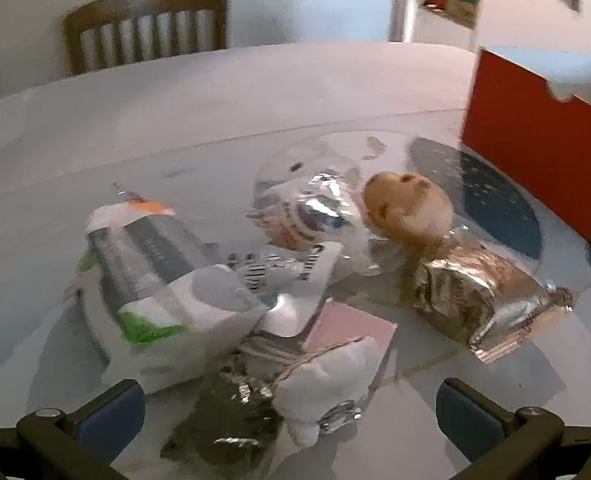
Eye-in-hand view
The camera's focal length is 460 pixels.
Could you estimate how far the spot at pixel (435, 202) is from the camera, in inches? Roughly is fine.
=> 11 in
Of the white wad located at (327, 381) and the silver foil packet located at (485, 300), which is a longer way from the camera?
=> the silver foil packet
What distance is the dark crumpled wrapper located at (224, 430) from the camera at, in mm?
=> 192 mm
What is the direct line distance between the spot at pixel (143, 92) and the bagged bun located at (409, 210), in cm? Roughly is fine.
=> 41 cm
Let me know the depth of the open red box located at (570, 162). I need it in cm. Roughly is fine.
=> 34 cm
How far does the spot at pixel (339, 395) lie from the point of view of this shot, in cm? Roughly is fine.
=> 18 cm
